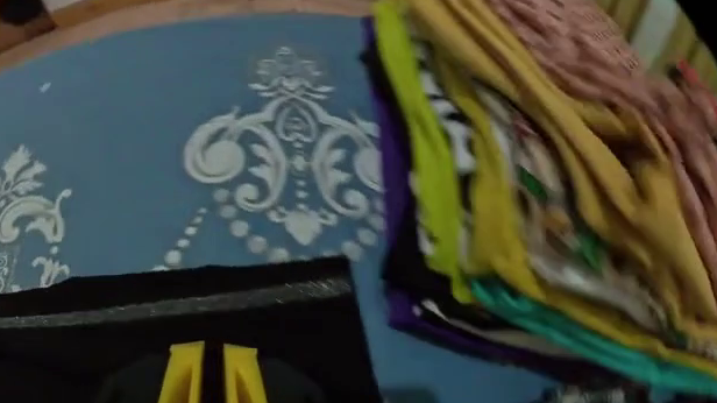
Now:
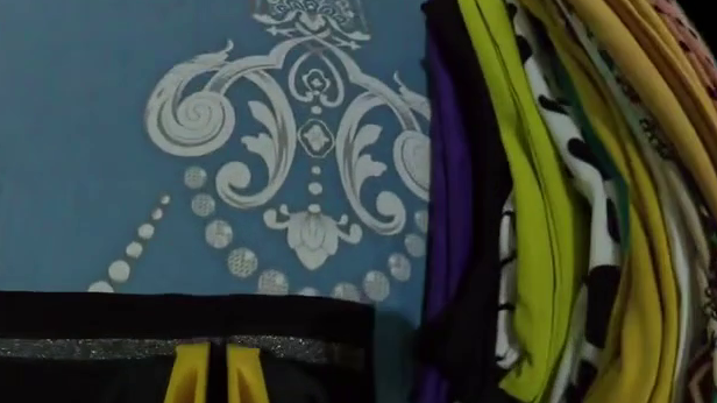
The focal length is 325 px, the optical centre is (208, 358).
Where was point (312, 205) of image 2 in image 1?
[300, 205]
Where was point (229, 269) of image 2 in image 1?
[249, 249]
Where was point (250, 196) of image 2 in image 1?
[259, 203]
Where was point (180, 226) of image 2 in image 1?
[214, 226]
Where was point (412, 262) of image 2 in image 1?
[376, 233]
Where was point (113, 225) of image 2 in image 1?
[164, 229]
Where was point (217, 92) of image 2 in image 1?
[230, 141]
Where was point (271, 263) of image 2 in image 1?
[276, 243]
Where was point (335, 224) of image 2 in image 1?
[318, 215]
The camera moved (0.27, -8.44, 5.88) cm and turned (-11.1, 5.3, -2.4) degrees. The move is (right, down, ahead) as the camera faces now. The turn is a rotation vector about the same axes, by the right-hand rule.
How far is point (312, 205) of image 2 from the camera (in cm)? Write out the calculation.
Match in image 1: (300, 205)
Lens distortion: too large to triangulate
Depth ≈ 16.7 cm
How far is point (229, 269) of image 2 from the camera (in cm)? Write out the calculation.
Match in image 1: (249, 249)
Lens distortion: small
Corrected for the turn = (249, 249) rotated by (11.1, -5.3, 2.4) degrees = (227, 176)
Disparity in y = 176 − 269 = -93 px
Pixels from centre = 176 − 358 = -182 px
Depth = (focal length × move down − pixels from centre × move ahead) ÷ disparity = (325 × (-8.44) − (-182) × 5.88) ÷ (-93) = (-2743 − (-1070.16)) ÷ (-93) = -1672.84 ÷ (-93) = 18.0 cm
